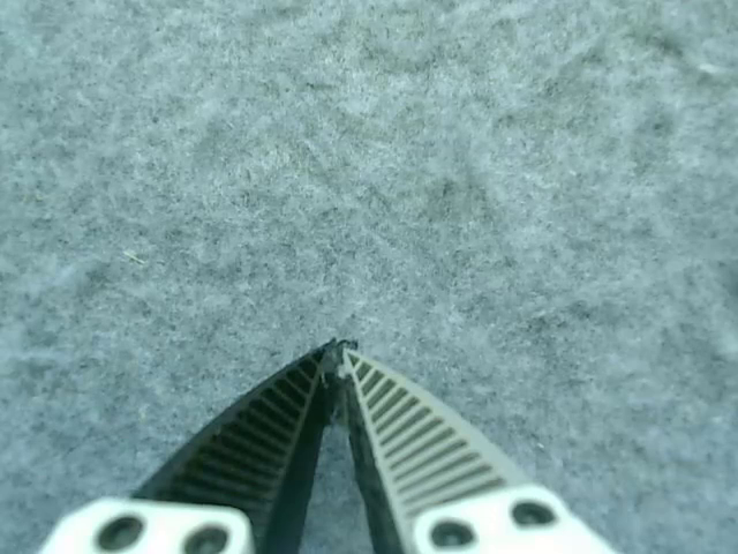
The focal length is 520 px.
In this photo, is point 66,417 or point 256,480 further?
point 66,417

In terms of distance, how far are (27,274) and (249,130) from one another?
0.238 feet

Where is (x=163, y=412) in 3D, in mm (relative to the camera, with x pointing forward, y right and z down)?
(139, -55, 36)

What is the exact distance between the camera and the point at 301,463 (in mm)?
98

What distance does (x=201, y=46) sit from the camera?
0.149m

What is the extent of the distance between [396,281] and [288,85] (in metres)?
0.063

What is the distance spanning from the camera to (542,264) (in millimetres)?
142

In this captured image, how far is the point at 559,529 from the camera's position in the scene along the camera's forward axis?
7.0 centimetres

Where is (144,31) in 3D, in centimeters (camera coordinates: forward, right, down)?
(15.0, -6.4, -7.0)

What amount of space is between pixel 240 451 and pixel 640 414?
0.105 m

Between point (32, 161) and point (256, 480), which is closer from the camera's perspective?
point (256, 480)

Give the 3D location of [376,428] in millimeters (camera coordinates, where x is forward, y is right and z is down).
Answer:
(98, 1, 29)

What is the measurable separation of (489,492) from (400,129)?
0.100m

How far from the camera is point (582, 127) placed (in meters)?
0.146

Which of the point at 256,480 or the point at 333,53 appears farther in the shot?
the point at 333,53

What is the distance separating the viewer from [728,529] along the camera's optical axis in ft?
0.441

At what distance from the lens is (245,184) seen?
14.5 centimetres

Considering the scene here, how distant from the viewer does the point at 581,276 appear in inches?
5.57

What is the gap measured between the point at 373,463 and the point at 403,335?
52 mm

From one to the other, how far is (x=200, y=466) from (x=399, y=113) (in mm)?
105

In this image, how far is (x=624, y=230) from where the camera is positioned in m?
0.143
